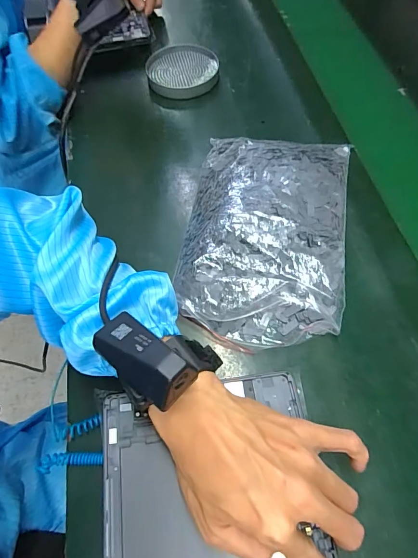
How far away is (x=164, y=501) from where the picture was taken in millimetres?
295

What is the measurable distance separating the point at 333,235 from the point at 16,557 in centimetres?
47.4

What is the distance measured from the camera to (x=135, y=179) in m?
0.80

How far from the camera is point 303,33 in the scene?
2.170 feet

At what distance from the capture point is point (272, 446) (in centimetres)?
23.4

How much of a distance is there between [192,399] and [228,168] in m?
0.30

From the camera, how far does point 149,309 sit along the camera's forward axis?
0.913 ft

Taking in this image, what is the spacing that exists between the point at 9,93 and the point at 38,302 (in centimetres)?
33.9

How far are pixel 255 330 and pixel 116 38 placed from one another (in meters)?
0.56

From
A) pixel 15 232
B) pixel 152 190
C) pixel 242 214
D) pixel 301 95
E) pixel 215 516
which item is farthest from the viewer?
pixel 152 190

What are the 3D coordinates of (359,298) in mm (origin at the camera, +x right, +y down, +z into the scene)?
(161, 21, 380)

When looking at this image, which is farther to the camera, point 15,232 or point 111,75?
point 111,75

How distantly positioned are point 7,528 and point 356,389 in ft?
1.10

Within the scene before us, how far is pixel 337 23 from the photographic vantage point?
2.081 ft

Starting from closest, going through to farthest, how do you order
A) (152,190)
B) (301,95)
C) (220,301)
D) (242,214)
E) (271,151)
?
1. (220,301)
2. (242,214)
3. (271,151)
4. (301,95)
5. (152,190)

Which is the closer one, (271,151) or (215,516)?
(215,516)

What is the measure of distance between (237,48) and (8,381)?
3.517 feet

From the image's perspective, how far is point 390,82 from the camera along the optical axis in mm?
580

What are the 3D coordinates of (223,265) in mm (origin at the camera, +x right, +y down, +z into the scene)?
(15, -14, 381)

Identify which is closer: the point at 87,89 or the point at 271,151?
the point at 271,151

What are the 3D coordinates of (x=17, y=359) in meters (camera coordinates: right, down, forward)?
(-0.597, 0.250, 1.107)

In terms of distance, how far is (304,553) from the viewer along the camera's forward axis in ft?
0.74

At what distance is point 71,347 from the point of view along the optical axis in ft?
0.84
